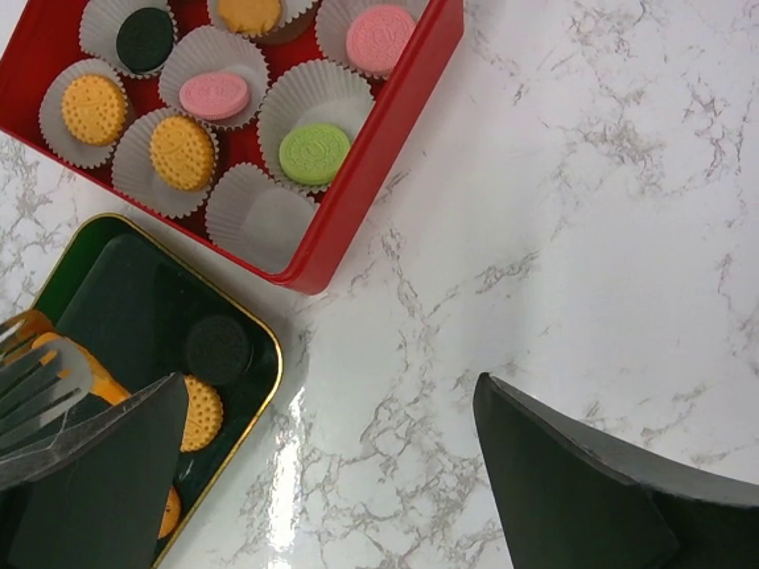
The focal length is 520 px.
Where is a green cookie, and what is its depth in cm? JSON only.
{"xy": [314, 151], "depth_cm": 31.3}
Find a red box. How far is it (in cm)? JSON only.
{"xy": [41, 49], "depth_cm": 34.3}
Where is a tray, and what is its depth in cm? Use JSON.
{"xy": [118, 293], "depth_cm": 36.4}
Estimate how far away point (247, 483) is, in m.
0.33
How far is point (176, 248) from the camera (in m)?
0.36
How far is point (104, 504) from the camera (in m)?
0.10
